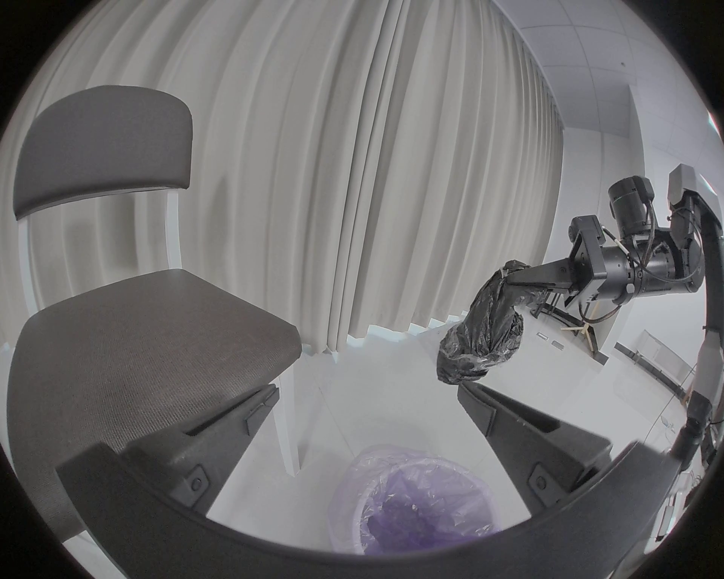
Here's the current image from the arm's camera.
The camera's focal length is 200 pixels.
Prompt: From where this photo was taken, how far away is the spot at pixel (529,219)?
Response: roughly 149.1 cm

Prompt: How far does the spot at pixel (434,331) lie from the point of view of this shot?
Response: roughly 117.5 cm

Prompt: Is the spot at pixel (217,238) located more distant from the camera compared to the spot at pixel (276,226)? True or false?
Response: false

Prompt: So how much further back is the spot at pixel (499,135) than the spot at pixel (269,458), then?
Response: roughly 49.8 cm

